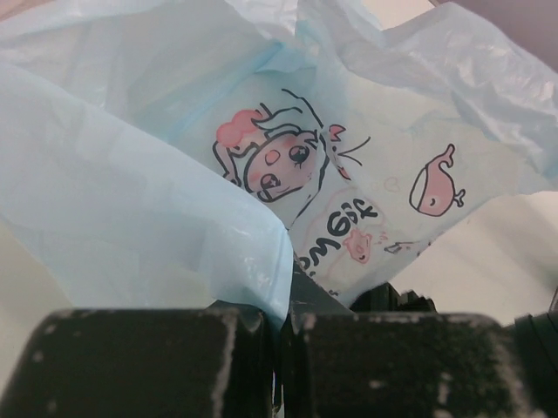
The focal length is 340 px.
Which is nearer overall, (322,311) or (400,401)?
(400,401)

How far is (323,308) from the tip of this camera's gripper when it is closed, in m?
0.070

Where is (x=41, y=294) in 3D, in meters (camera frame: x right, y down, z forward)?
(-0.202, 0.075, 0.289)

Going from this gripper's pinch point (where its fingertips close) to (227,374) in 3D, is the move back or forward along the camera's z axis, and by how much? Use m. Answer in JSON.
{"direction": "back", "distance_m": 0.115}

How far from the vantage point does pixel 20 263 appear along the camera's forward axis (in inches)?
11.44

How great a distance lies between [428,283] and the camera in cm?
40.0

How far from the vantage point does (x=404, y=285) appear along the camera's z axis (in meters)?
0.390

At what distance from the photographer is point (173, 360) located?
0.032 meters

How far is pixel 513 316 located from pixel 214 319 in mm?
510

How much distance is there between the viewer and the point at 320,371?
0.107ft

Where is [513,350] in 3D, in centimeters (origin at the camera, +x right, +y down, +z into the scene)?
(2.3, 1.4, 3.3)

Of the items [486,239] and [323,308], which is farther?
[486,239]

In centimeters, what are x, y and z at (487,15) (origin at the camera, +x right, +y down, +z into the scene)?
(33.5, -30.7, 54.0)

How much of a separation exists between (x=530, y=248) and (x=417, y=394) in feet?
1.783

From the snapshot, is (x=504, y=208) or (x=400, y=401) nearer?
(x=400, y=401)

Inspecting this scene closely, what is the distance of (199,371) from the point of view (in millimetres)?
32

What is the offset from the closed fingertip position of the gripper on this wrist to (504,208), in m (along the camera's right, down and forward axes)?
(0.311, -0.016, 0.311)

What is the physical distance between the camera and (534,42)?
537 millimetres

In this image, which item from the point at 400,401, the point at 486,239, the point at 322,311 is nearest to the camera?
the point at 400,401

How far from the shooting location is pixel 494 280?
429 mm

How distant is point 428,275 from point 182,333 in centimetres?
41.9

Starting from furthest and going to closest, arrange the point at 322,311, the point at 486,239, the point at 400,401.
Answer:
the point at 486,239
the point at 322,311
the point at 400,401

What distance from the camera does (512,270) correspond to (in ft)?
1.448

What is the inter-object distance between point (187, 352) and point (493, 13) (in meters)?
0.692

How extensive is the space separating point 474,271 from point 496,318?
0.063 metres

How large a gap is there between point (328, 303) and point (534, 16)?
2.140 ft

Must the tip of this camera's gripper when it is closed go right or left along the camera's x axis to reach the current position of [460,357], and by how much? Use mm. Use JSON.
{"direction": "right", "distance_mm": 19}
